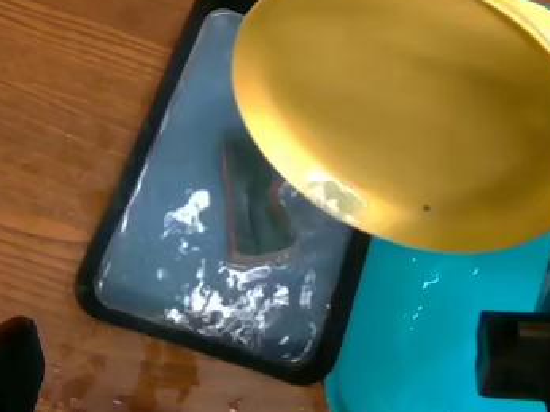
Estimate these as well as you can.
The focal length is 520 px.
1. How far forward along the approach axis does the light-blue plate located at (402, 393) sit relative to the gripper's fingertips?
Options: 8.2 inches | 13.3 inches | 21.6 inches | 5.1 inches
8.2 inches
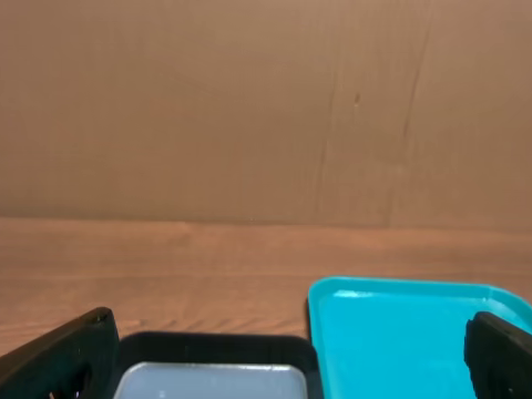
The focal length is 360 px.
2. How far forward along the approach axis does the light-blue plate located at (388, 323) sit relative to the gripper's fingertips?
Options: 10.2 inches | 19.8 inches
10.2 inches
